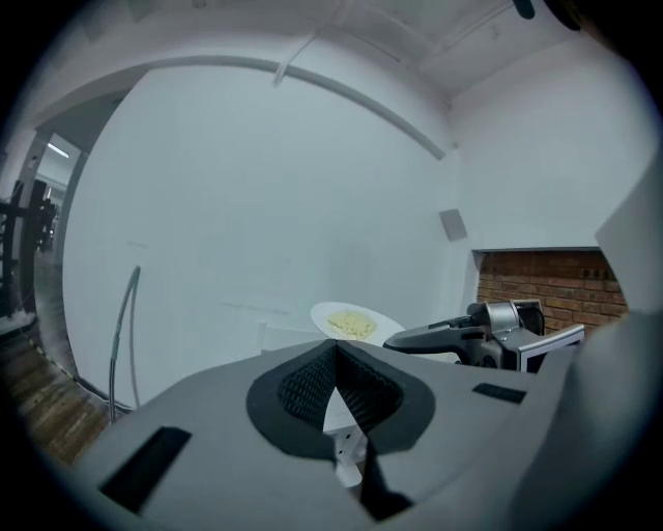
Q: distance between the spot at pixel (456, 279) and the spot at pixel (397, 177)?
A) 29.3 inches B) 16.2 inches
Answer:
A
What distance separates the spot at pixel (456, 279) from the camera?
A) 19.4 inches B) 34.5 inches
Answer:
B
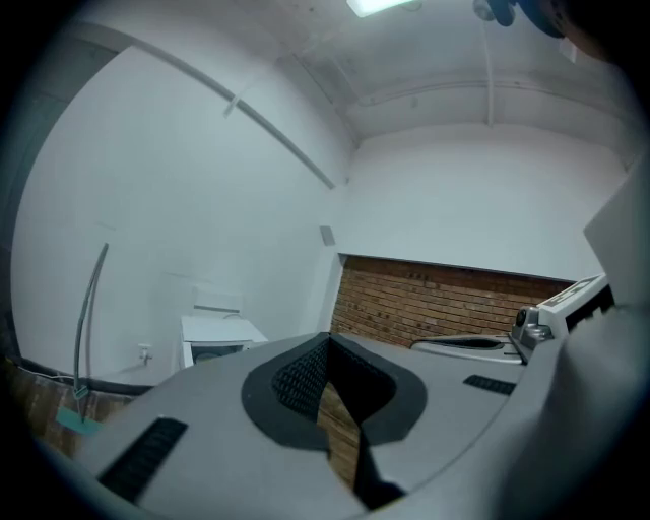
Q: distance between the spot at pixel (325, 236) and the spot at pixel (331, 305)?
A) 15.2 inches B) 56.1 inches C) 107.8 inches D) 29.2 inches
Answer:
D
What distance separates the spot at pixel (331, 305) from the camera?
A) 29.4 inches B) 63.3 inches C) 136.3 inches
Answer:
B
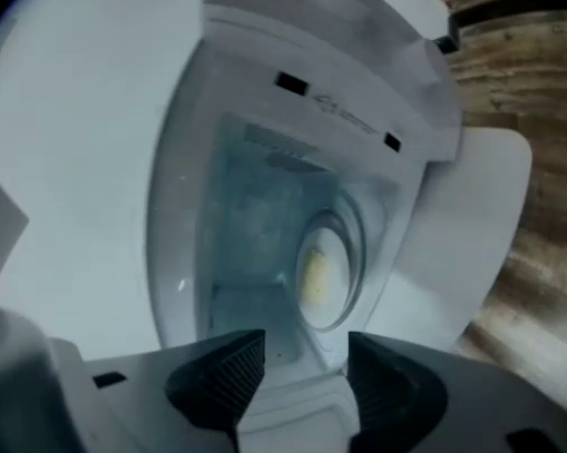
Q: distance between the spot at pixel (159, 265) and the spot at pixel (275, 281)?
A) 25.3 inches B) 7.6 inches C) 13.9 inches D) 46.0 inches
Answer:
C
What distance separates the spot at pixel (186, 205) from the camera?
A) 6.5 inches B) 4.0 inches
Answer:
B
